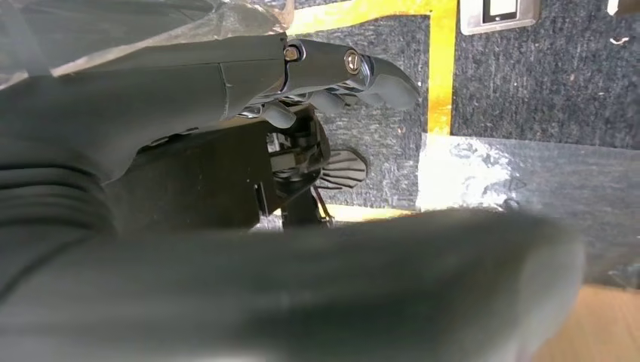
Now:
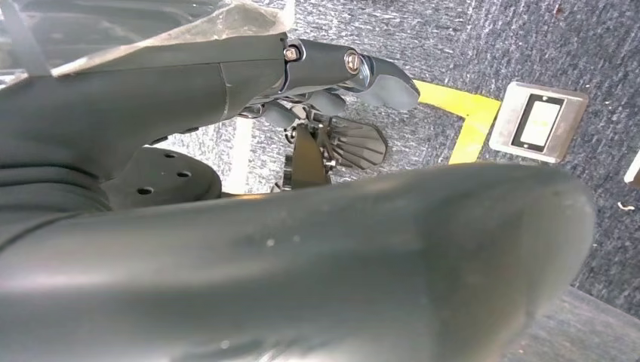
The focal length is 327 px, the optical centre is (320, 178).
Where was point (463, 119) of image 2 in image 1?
[428, 17]
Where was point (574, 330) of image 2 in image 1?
[611, 191]
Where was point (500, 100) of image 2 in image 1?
out of view
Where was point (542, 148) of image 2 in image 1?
[514, 14]
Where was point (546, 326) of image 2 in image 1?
[582, 197]
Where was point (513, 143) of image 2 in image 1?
[484, 21]
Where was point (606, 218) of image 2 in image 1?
[603, 60]
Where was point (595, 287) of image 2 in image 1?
[616, 137]
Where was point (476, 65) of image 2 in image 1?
out of view
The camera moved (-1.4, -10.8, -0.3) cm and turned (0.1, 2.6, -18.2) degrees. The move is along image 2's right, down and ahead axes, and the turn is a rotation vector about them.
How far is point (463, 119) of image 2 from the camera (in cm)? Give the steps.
Same point in image 1: (428, 17)
Lens distortion: small
Corrected for the turn = (428, 17) rotated by (-0.1, -2.6, 18.2) degrees = (456, 59)
Disparity in y = 59 - 119 = -60 px
Pixels from centre = 59 - 178 = -119 px
Depth = (focal length · move down - pixels from centre · move ahead) / disparity = (327 · (-10.8) - (-119) · (-0.3)) / (-60) = (-3531.6 - 35.7) / (-60) = -3567.3 / (-60) = 59.5 cm
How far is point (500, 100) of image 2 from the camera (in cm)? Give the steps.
Same point in image 1: out of view, so can't triangulate
Estimated depth ≈ 55.6 cm
